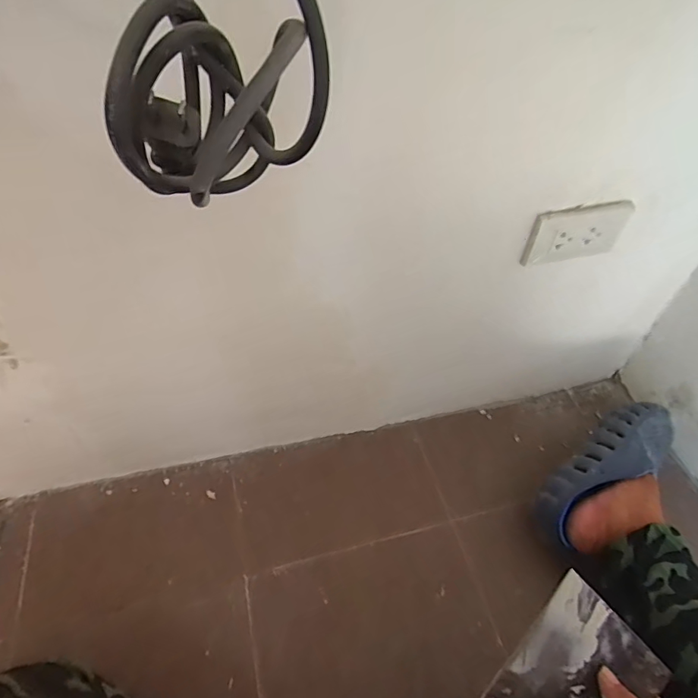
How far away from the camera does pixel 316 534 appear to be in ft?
2.295

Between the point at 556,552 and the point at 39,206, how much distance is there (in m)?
0.764

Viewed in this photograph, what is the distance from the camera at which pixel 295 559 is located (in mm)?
677

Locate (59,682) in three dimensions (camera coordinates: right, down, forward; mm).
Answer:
(-292, 337, 470)

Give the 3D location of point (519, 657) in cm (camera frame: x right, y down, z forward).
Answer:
(16.5, 29.9, 45.1)

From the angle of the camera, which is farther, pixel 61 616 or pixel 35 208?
pixel 61 616

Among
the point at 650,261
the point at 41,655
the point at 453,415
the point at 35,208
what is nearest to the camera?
the point at 35,208

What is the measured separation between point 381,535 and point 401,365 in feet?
0.872

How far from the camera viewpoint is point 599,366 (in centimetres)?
91.8

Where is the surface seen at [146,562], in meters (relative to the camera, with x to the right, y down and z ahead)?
(-0.293, 0.310, 0.676)

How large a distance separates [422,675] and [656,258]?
67.6cm

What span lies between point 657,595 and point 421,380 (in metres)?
0.416

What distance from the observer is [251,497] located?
2.422 feet

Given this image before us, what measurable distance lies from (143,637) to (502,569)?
0.504 metres

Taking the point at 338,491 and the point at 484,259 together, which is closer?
the point at 484,259

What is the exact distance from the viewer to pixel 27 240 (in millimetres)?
459

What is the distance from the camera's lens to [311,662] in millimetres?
599

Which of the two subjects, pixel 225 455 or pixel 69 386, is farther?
pixel 225 455

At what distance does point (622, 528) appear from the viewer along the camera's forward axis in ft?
2.121

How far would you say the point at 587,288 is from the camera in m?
0.714

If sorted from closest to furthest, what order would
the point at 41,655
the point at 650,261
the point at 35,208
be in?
1. the point at 35,208
2. the point at 41,655
3. the point at 650,261

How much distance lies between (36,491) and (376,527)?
536 millimetres

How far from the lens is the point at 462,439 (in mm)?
839
